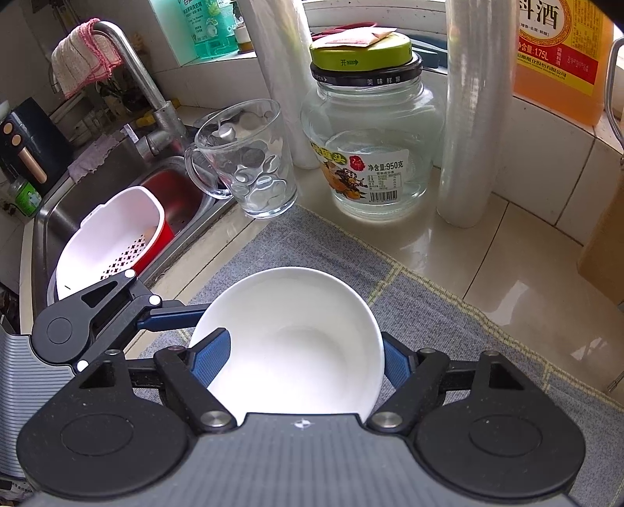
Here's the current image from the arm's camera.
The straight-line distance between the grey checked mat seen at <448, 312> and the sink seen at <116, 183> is 82.3 centimeters.
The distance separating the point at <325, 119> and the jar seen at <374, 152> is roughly 4.3 centimeters.
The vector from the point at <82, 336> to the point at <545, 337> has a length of 30.7 centimeters.
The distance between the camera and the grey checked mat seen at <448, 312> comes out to 18.7 centimeters.
